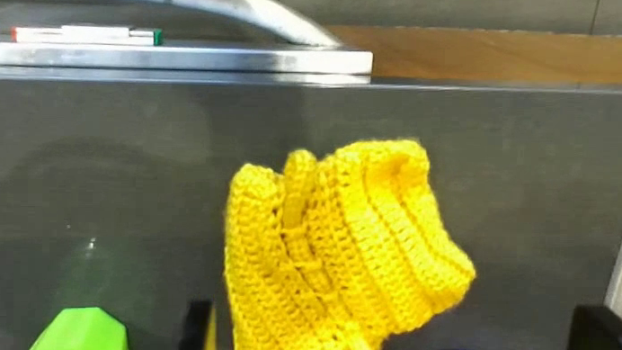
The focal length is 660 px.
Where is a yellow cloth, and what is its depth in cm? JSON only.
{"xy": [346, 264], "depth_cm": 43.6}
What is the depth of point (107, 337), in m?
0.460
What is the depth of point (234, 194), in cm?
42.8
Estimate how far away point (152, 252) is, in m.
0.473
